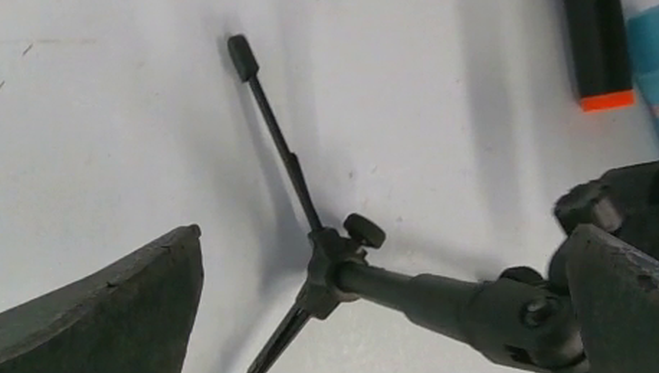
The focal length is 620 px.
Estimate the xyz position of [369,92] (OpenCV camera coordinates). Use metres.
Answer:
(0.023, -0.052, 0.340)

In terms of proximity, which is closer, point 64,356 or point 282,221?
point 64,356

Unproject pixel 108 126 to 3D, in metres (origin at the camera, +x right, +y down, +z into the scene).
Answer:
(-0.101, -0.028, 0.296)

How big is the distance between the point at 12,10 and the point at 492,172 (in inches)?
10.28

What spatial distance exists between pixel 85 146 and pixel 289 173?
0.093 meters

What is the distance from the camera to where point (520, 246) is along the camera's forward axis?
0.372m

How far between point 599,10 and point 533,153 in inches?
3.79

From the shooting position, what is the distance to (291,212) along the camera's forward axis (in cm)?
32.4

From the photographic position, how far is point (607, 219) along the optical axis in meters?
0.158

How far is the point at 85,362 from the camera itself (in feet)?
0.323

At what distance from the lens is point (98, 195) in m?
0.294

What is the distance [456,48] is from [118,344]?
0.969ft

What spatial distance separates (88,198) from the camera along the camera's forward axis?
0.292 meters

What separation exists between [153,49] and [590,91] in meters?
0.256

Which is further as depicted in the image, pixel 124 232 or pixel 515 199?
pixel 515 199

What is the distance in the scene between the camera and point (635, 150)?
0.406 meters

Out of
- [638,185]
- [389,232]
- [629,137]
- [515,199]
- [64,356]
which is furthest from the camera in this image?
[629,137]

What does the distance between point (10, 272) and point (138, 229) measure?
0.054 m

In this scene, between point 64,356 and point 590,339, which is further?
point 590,339

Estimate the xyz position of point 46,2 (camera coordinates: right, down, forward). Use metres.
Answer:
(-0.126, -0.083, 0.288)

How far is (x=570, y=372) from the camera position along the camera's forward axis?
0.155 meters

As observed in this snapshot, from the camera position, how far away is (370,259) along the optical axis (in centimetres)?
33.8

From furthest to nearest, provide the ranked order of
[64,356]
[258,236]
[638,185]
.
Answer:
[258,236]
[638,185]
[64,356]
